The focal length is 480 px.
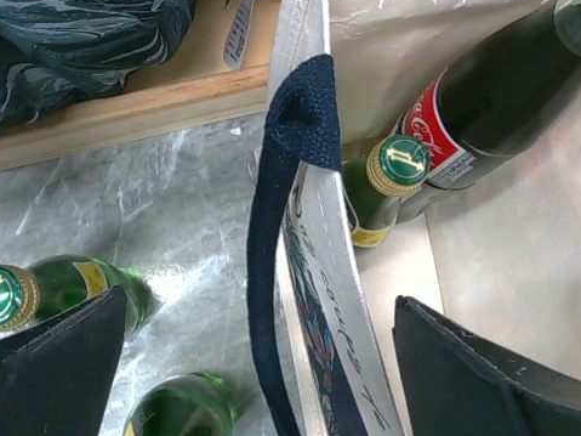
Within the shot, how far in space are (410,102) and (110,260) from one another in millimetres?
255

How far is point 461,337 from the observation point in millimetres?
105

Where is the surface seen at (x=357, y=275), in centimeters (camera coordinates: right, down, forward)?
(1.9, 1.6, 13.5)

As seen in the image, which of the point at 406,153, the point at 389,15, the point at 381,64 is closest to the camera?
the point at 389,15

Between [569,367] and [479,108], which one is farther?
[569,367]

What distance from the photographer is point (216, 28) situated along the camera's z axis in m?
0.412

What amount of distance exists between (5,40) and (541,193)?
1.007 feet

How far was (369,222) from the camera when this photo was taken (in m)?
0.272

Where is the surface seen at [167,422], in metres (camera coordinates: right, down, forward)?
(-0.065, 0.108, 0.243)

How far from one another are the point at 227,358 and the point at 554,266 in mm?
242

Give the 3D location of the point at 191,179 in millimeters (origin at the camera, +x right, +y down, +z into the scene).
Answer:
(-84, -32, 400)

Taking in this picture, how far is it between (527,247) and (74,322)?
28.8 centimetres

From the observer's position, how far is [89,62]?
0.242 metres

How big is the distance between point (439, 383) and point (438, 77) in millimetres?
201

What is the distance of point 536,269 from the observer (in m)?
0.305

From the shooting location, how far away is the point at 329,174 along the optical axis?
0.145 meters

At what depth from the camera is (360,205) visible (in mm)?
260

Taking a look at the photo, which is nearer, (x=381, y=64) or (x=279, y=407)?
(x=279, y=407)

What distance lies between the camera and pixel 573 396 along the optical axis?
0.073 m

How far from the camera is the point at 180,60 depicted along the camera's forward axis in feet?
1.323

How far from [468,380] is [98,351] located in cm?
9.2

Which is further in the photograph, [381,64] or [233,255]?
[233,255]

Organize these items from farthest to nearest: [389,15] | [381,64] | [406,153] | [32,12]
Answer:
[381,64] > [406,153] > [389,15] > [32,12]
